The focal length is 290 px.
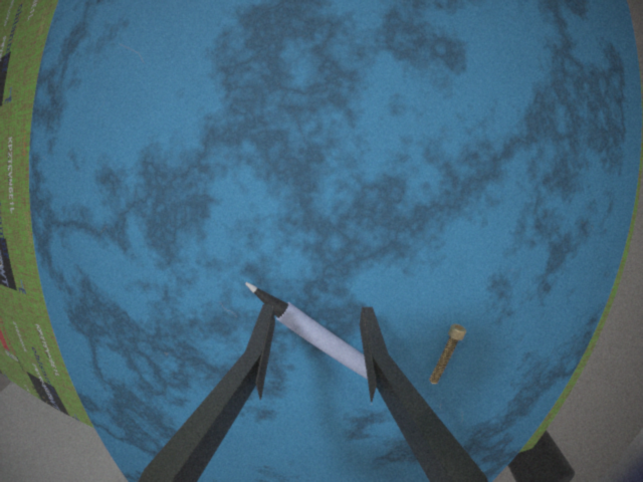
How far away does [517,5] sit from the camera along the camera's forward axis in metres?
0.097

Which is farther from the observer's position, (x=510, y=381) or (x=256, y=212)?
(x=510, y=381)

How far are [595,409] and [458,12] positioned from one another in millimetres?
2459

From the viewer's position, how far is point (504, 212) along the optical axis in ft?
0.425

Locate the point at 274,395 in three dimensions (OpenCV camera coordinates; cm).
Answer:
(-2.9, 9.5, 15.9)

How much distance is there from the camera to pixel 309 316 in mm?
144

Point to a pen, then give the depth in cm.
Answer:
(313, 331), 13.5 cm

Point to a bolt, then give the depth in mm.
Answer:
(449, 346), 143 mm

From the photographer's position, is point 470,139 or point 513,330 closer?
point 470,139

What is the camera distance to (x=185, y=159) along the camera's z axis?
0.122 meters

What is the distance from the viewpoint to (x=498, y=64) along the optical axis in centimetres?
10.9

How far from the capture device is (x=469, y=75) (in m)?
0.112

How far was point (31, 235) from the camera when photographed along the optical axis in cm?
13.3

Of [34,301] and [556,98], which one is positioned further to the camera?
[34,301]

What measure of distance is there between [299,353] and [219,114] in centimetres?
12.8

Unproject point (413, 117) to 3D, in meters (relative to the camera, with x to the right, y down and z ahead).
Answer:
(0.041, -0.056, 0.118)

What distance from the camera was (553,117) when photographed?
0.377 ft

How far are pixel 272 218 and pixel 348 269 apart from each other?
0.140 ft

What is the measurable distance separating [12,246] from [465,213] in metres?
0.316
